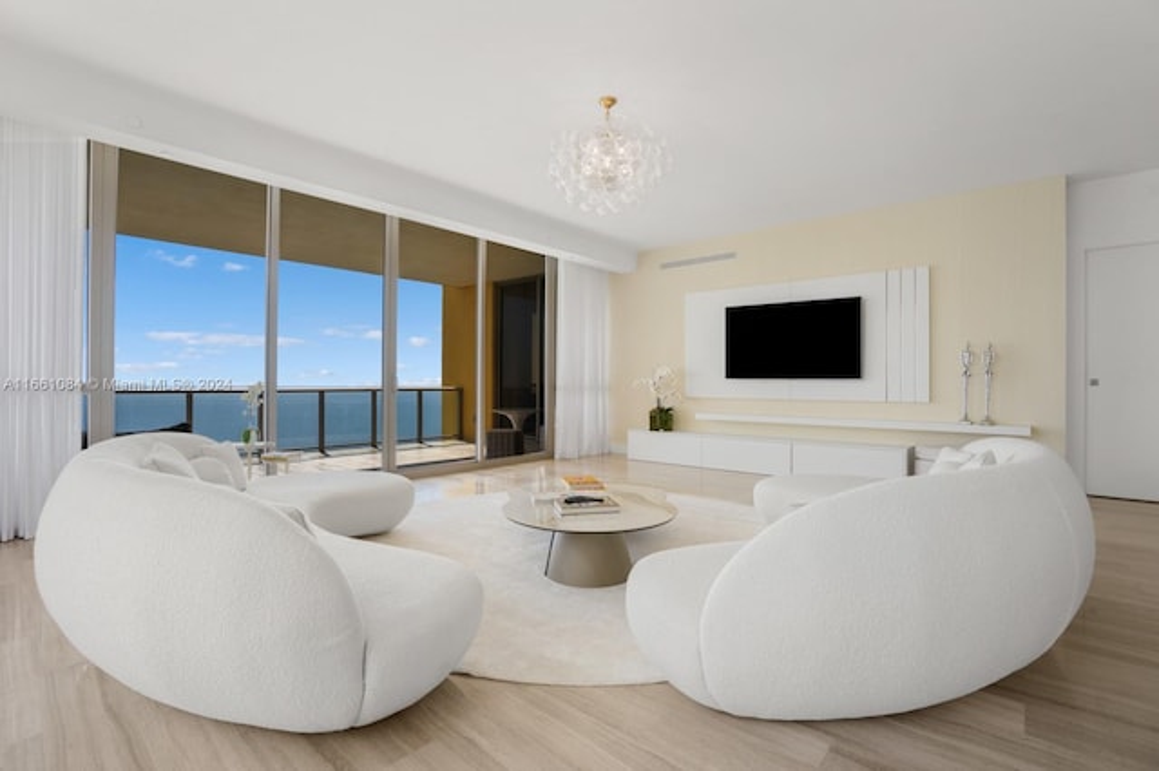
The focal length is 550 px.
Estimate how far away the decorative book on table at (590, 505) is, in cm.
284.6
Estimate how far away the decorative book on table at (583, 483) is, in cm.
318.0
